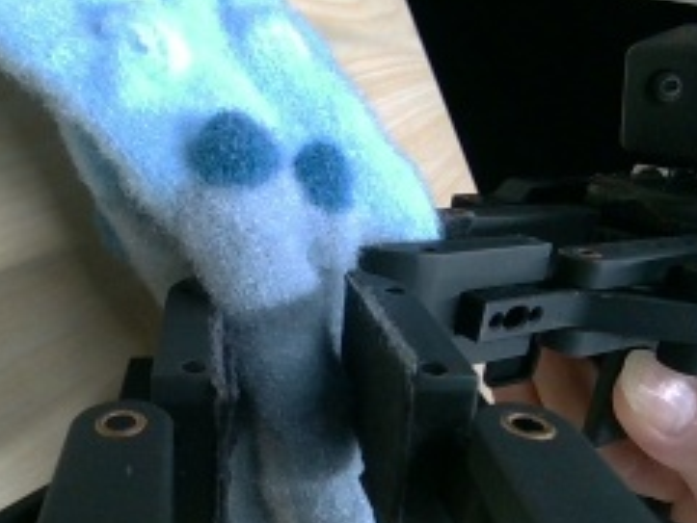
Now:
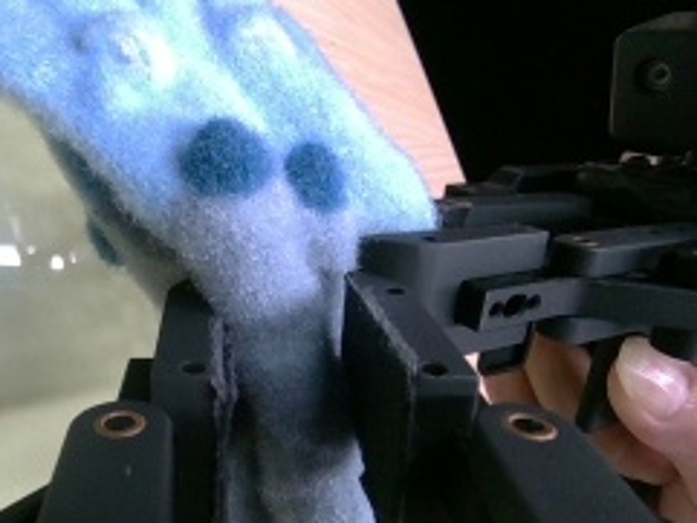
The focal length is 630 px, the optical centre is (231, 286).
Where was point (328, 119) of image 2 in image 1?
moved
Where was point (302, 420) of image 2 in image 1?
moved
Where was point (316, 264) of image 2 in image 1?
moved
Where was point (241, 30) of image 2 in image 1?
moved
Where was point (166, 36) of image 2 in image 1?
moved
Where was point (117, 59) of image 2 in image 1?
moved
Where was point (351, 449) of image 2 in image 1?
moved
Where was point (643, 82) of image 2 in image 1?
moved
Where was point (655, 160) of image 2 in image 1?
moved
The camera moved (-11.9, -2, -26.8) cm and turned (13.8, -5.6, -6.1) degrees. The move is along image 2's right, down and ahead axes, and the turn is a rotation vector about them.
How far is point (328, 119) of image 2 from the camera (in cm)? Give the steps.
Same point in image 1: it moved, so can't triangulate
Estimated depth ≈ 10.1 cm
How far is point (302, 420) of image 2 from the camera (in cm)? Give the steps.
Same point in image 1: it moved, so can't triangulate
Estimated depth ≈ 9.2 cm
